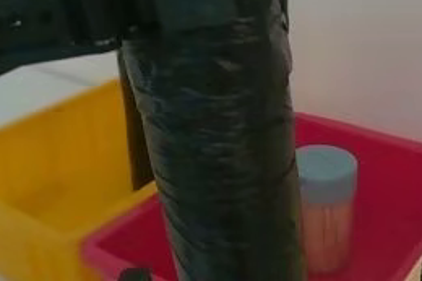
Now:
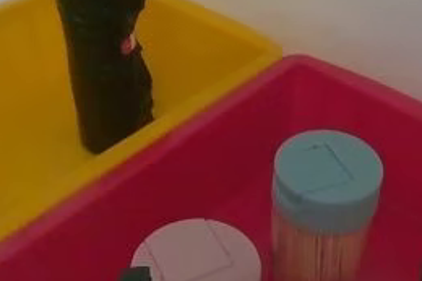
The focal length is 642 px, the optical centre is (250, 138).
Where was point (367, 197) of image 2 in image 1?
[348, 175]
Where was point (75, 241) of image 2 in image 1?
[158, 225]
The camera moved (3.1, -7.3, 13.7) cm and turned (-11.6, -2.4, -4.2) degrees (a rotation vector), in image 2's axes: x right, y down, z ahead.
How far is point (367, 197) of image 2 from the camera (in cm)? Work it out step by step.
Same point in image 1: (348, 175)
Lens distortion: small
Without the rotation = (348, 175) rotated by (11.6, 2.4, 4.2) degrees = (378, 52)
Disparity in y = 52 - 197 = -145 px
Pixels from centre = 52 - 138 = -86 px
Depth = (focal length * move down - pixels from centre * move ahead) / disparity = (642 * (-7.3) - (-86) * 13.7) / (-145) = (-4686.6 - (-1178.2)) / (-145) = -3508.4 / (-145) = 24.2 cm
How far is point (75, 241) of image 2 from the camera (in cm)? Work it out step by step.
Same point in image 1: (158, 225)
Lens distortion: small
Without the rotation = (158, 225) rotated by (11.6, 2.4, 4.2) degrees = (185, 89)
Disparity in y = 89 - 241 = -152 px
Pixels from centre = 89 - 138 = -49 px
Depth = (focal length * move down - pixels from centre * move ahead) / disparity = (642 * (-7.3) - (-49) * 13.7) / (-152) = (-4686.6 - (-671.3)) / (-152) = -4015.3 / (-152) = 26.4 cm
